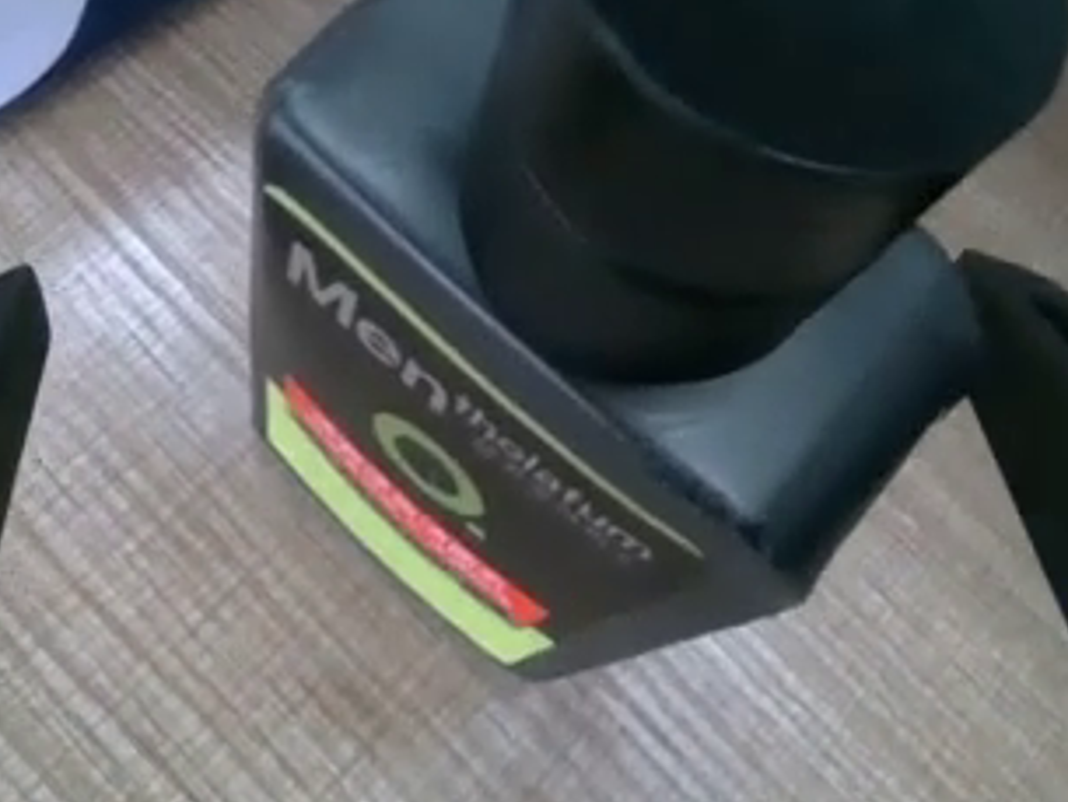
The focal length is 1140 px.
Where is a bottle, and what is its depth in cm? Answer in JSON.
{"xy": [618, 337], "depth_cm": 9.0}
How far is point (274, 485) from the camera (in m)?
0.188
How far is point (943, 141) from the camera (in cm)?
6.5
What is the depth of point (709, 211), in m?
0.071
